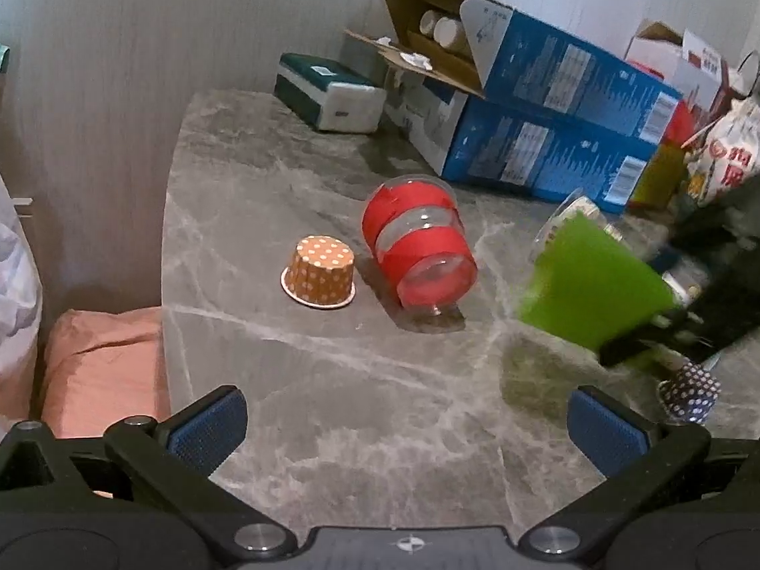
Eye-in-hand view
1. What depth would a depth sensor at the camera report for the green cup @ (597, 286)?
255 mm
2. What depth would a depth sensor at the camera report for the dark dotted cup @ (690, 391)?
301 mm
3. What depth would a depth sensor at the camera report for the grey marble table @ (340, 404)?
241 mm
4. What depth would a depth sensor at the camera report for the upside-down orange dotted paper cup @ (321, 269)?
288 mm
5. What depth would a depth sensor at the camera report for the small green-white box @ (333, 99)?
528 mm
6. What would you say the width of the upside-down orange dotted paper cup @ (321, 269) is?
43 mm
